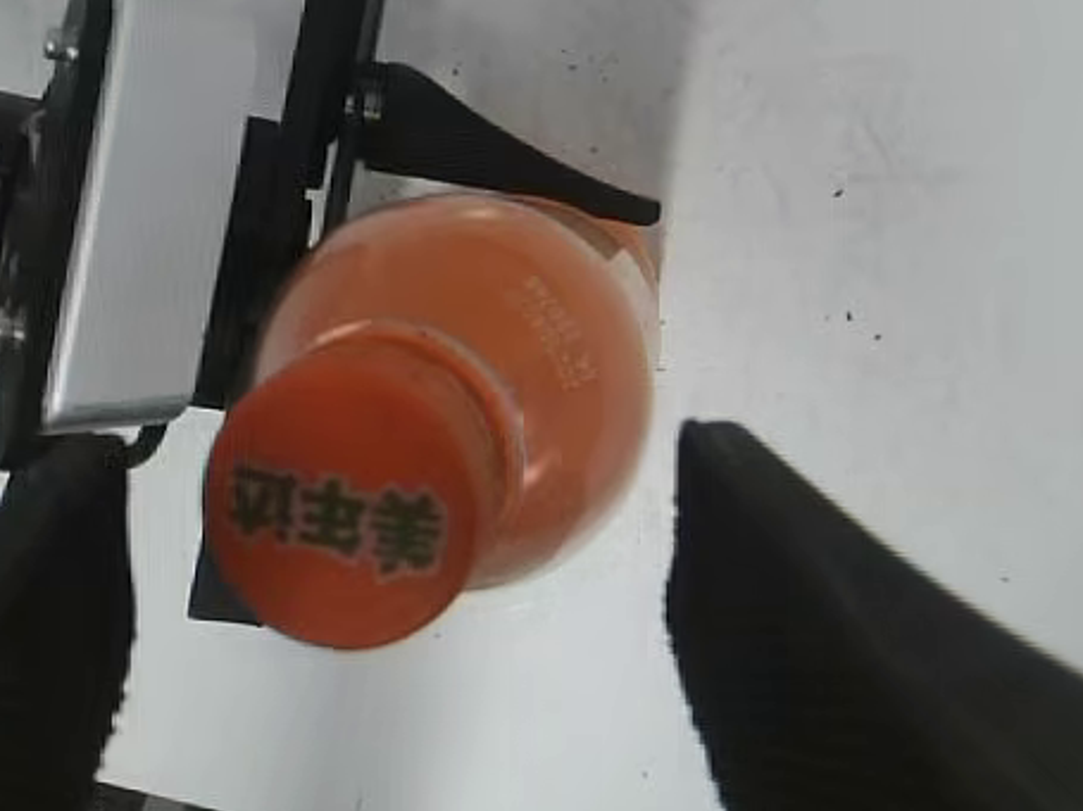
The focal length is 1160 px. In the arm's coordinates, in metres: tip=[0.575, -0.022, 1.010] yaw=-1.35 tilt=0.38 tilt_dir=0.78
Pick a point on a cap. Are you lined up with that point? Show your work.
Cap: pixel (353, 500)
Where the gripper would land: (403, 518)
Gap right in the image: about -0.002 m
Gap up in the image: about 0.005 m
Image right, in the arm's axes = (cos(yaw), sin(yaw)) = (cos(-1.35), sin(-1.35)) = (0.219, -0.976)
Image up, in the arm's axes = (-sin(yaw), cos(yaw)) = (0.976, 0.219)
Move = gap right * image right + gap up * image up = -0.002 * (0.219, -0.976) + 0.005 * (0.976, 0.219) = (0.004, 0.003) m
Goal = tip + move = (0.575, -0.022) + (0.004, 0.003) = (0.579, -0.019) m
Distance to move = sqrt(0.004^2 + 0.003^2) = 0.005 m
Lined up (within 0.02 m)? 0.005 < 0.02, so yes
